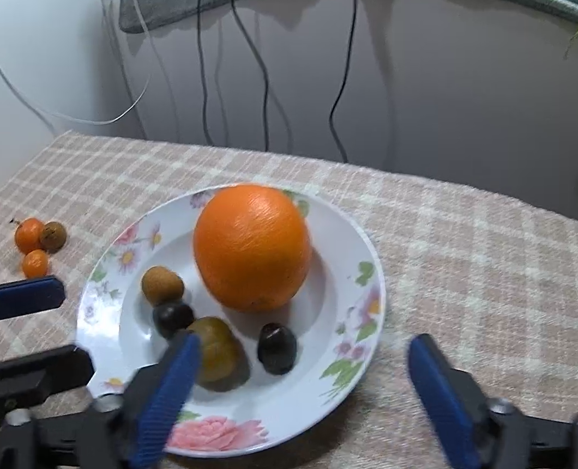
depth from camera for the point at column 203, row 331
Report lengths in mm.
157 millimetres or so.
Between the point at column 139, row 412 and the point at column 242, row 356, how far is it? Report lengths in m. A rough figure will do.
They're about 0.11 metres apart.
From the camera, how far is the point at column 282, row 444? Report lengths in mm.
141 millimetres from the camera.
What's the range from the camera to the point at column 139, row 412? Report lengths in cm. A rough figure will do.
About 7 centimetres.
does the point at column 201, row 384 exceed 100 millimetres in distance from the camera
yes
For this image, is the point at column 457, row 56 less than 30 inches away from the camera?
yes
